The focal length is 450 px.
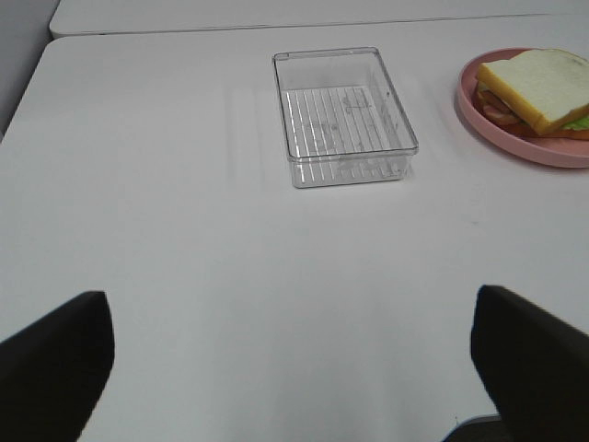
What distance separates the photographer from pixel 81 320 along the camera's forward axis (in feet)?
0.338

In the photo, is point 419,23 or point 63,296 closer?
point 63,296

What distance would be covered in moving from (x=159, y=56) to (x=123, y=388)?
0.459 meters

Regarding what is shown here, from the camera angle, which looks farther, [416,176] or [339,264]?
[416,176]

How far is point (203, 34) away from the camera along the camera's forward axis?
684mm

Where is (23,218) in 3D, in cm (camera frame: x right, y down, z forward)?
(-26.7, 1.8, 45.5)

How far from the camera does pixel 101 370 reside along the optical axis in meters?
0.113

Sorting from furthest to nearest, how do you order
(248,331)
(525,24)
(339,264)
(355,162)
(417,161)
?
(525,24) > (417,161) > (355,162) > (339,264) > (248,331)

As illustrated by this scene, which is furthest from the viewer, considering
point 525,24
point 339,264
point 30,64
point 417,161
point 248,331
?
point 525,24

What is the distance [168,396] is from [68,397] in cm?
27.1

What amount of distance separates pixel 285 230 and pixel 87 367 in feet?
1.127

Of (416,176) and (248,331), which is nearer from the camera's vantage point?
(248,331)

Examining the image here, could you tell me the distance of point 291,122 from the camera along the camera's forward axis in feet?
1.817

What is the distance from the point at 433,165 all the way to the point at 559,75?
0.611 ft

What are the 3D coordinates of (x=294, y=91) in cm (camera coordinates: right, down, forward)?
(0.3, -14.3, 59.5)

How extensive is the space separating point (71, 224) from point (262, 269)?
197mm

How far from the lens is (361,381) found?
35.2 cm

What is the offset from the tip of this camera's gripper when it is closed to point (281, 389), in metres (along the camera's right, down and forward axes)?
(-0.009, 0.112, 0.227)

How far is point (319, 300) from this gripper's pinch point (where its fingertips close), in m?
0.283

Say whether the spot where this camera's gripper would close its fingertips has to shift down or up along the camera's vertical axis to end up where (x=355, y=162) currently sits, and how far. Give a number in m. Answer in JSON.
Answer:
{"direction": "up", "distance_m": 0.071}

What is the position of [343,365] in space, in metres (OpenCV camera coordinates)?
(0.040, 0.130, 0.360)

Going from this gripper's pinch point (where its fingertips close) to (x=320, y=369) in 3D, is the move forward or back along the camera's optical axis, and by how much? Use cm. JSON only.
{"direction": "forward", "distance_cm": 23.7}

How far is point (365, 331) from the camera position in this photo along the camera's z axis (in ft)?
1.244

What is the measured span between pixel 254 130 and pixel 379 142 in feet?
0.489

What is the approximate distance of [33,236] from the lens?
0.441 m

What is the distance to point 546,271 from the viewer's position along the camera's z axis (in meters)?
0.419

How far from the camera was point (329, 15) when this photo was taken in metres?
0.723
